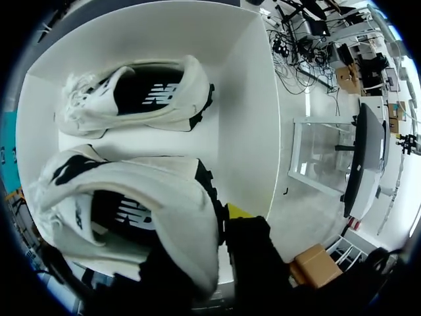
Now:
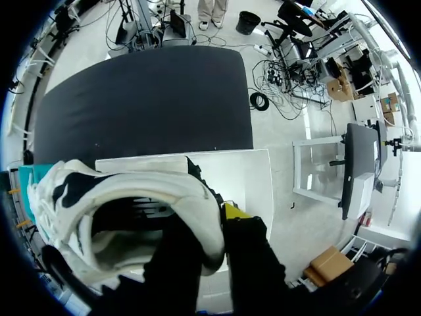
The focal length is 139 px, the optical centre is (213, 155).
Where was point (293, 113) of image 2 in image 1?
[297, 88]
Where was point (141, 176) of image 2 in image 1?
moved
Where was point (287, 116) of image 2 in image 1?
[291, 89]
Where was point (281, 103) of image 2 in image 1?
[285, 74]
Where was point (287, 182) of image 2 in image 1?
[283, 163]
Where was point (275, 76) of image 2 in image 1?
[282, 46]
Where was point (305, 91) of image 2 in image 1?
[313, 68]
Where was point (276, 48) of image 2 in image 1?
[286, 22]
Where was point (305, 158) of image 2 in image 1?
[305, 140]
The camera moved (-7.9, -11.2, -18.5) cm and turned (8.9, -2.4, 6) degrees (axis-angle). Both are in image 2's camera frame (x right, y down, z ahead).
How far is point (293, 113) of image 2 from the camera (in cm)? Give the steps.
Same point in image 1: (297, 88)
Lens distortion: too large to triangulate
Depth ≈ 132.5 cm
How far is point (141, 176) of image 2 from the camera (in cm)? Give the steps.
Same point in image 1: it moved, so can't triangulate
Depth ≈ 8.0 cm
